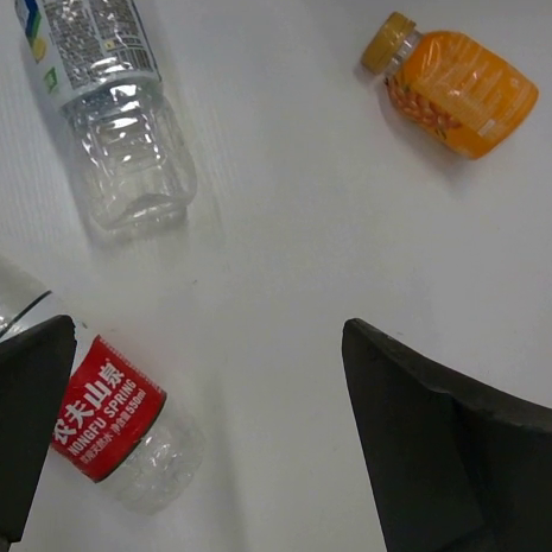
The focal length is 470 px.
How long is the bottle seen at (449, 84) from one end to the other? In metres, please. Format: JSON
=> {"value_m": 0.116}
please estimate depth for the bottle seen at (449, 84)
In metres, please. Format: JSON
=> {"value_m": 0.315}
